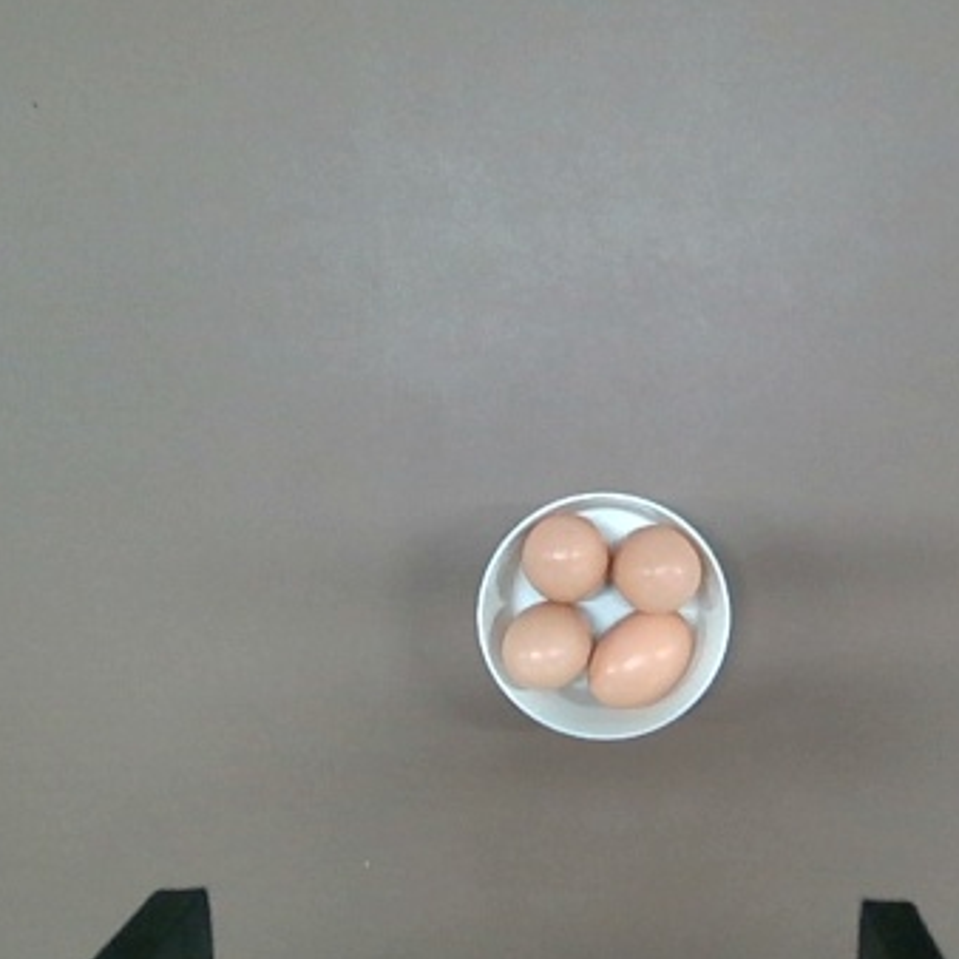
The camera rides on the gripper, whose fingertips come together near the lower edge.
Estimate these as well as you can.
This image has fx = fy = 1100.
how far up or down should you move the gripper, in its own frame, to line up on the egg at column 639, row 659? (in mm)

down 45 mm

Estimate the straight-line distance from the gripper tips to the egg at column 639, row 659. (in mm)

350 mm

